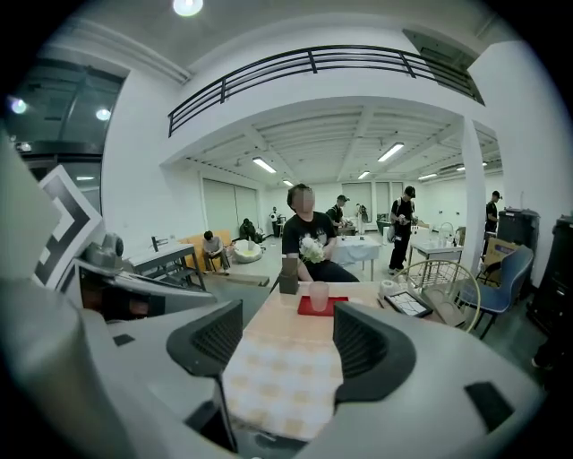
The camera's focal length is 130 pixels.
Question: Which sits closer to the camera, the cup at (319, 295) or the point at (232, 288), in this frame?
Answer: Looking at the cup at (319, 295) and the point at (232, 288), what sits nearer the lens is the cup at (319, 295).

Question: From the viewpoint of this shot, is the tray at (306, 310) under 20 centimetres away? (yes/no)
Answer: no

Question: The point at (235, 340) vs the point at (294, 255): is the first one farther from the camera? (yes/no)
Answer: no

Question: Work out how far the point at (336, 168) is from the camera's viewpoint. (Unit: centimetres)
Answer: The depth of the point at (336, 168) is 455.8 centimetres.

